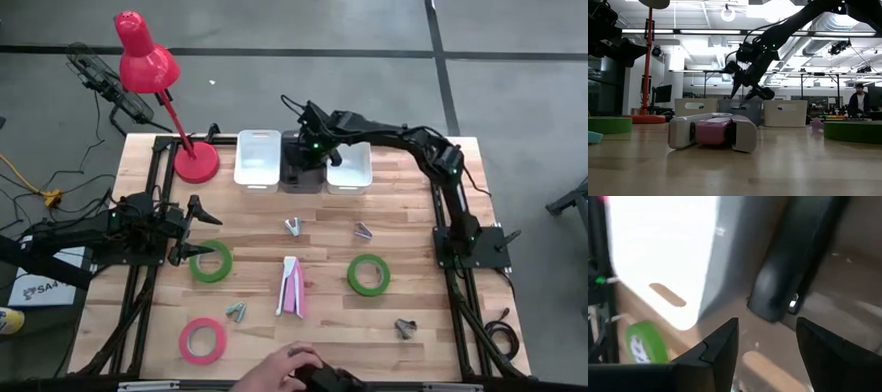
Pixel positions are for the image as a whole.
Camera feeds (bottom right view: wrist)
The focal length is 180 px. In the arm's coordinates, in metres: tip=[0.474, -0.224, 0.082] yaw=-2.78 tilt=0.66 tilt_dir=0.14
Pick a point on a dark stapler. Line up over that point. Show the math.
Dark stapler: at (788, 277)
Where the gripper would land: (811, 299)
Offset right in the picture: about -0.002 m
Offset up in the picture: about 0.025 m
Picture right, in the arm's axes = (cos(yaw), sin(yaw)) = (cos(-2.78), sin(-2.78)) = (-0.935, -0.354)
Picture up, in the arm's axes = (-sin(yaw), cos(yaw)) = (0.354, -0.935)
Move = offset right * picture right + offset up * picture up = -0.002 * (-0.935, -0.354) + 0.025 * (0.354, -0.935) = (0.011, -0.023) m
New position = tip + move = (0.474, -0.224) + (0.011, -0.023) = (0.485, -0.247) m
Distance to move = sqrt(0.011^2 + (-0.023)^2) = 0.025 m
Already lined up (within 0.02 m)? 0.025 >= 0.02, so no
